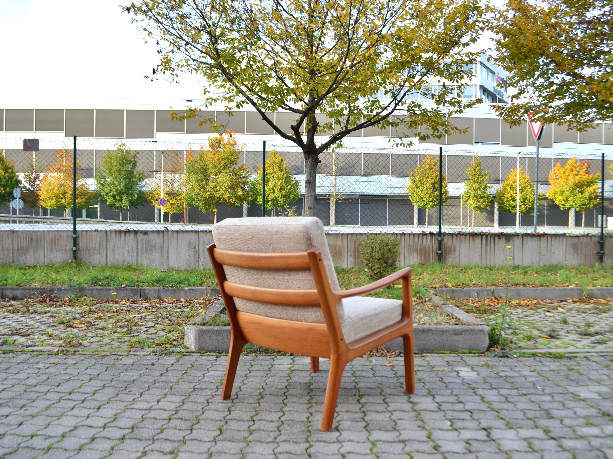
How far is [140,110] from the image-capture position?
118 ft

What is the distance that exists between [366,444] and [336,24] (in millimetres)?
5808

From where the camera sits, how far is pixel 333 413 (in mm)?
2397

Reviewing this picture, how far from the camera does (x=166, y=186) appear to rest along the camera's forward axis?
12.3 m

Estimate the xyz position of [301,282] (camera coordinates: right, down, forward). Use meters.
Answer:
(-0.03, 0.30, 2.41)

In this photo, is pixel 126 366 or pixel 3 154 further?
pixel 3 154

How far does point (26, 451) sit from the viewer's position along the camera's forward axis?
2.20m

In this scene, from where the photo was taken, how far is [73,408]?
2732 mm

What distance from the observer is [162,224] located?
33.6ft

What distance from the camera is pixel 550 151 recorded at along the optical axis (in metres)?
35.9

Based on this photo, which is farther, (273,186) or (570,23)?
(273,186)

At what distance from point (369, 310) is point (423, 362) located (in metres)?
1.25

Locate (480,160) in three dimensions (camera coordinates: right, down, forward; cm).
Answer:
(730, -291, 1779)

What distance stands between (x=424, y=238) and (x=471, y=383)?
18.7ft

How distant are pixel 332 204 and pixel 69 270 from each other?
22.0 feet

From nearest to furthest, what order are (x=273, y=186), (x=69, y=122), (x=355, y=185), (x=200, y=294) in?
(x=200, y=294), (x=273, y=186), (x=355, y=185), (x=69, y=122)

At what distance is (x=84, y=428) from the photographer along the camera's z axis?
246 centimetres

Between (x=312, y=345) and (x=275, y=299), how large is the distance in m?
0.35

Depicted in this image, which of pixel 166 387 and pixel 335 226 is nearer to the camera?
pixel 166 387

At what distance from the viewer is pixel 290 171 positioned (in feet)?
93.1

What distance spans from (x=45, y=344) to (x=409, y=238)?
6436 millimetres

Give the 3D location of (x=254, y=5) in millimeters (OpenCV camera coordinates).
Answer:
(-762, -3294, 6309)

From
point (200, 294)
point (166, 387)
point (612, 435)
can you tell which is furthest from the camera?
point (200, 294)
